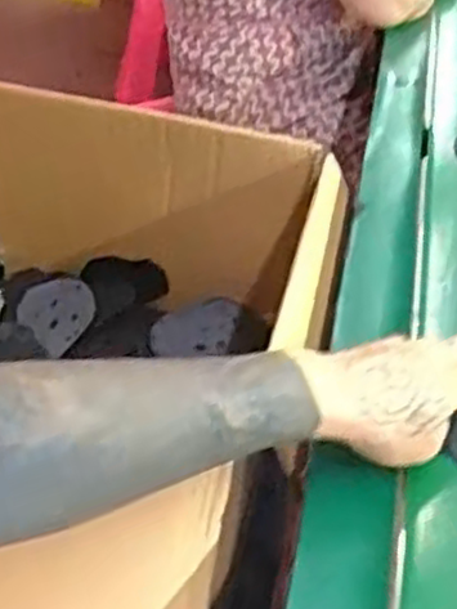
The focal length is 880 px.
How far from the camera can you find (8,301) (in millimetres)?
973

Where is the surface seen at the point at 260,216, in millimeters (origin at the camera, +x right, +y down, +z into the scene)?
(33, -91, 913)

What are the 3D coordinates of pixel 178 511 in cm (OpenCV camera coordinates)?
(-3.0, 11.9, 52.4)

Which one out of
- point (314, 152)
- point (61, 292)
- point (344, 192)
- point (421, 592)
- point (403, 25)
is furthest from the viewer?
point (403, 25)

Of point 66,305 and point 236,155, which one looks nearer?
point 236,155

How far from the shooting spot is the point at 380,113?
0.906m

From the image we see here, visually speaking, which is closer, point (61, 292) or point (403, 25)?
point (61, 292)

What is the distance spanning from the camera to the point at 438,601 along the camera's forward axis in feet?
1.615

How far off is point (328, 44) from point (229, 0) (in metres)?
0.161

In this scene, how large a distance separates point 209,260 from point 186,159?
0.127m

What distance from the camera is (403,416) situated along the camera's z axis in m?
0.512

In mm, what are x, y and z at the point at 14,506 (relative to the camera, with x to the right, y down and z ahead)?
(-96, 90, 399)

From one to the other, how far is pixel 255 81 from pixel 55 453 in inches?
36.64

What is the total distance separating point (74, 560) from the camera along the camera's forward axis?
20.52 inches

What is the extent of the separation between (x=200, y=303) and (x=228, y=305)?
0.032 meters

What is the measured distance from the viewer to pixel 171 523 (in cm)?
52.2

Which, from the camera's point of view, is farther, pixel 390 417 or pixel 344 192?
pixel 344 192

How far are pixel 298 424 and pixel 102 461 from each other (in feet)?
0.383

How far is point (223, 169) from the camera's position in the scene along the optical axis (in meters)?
0.876

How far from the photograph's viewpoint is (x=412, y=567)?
503 mm

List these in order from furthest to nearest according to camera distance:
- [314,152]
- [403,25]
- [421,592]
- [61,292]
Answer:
[403,25] > [61,292] > [314,152] > [421,592]

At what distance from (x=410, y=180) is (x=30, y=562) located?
497 mm

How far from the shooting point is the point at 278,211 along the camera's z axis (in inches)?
35.70
